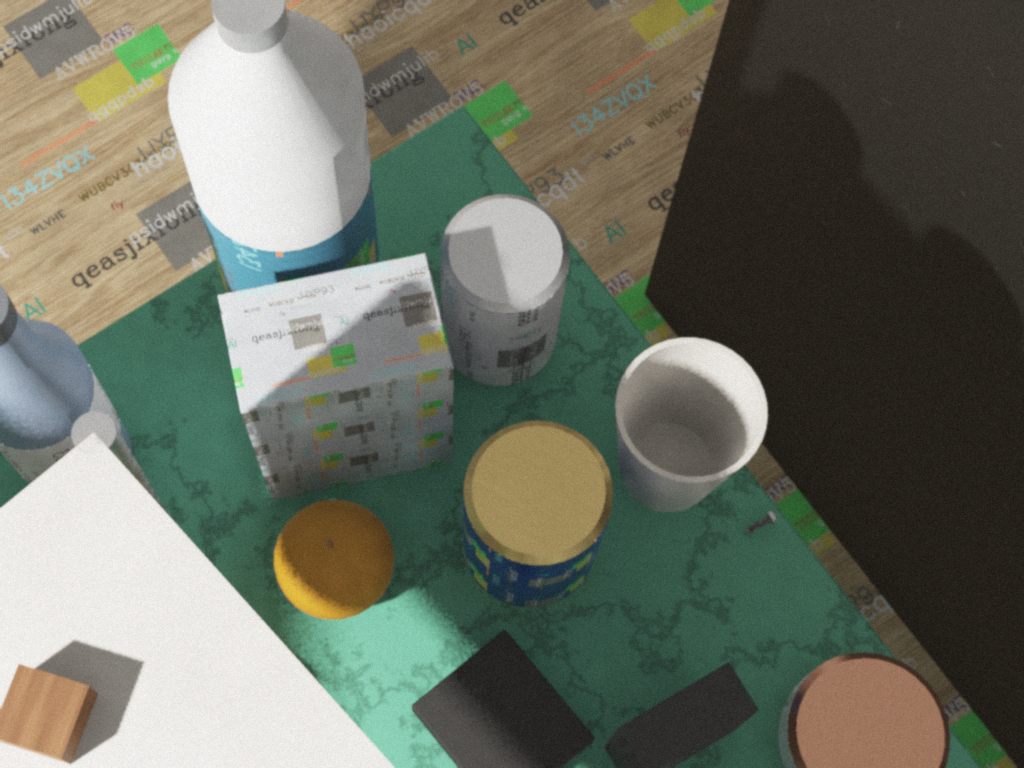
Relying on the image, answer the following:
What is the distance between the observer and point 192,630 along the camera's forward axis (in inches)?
25.85

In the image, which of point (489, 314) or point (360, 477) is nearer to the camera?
point (489, 314)

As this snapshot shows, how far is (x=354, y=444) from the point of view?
0.91 metres

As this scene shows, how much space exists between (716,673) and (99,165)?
1.09 m

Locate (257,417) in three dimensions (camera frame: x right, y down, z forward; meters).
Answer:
(-0.121, 0.016, 0.835)

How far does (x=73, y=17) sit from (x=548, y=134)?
506 millimetres

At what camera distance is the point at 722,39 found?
126.2 centimetres

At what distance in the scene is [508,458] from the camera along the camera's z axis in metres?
0.87

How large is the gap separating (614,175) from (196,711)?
3.935 feet

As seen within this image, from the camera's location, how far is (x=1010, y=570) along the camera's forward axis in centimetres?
136.3

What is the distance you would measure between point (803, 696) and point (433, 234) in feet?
1.11

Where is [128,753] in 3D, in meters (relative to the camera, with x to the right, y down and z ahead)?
(-0.140, 0.135, 0.641)

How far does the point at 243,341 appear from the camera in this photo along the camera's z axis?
2.736ft

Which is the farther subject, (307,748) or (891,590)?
(891,590)

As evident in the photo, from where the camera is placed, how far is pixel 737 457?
0.91 m

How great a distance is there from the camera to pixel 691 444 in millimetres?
987

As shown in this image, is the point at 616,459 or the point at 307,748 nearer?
the point at 307,748
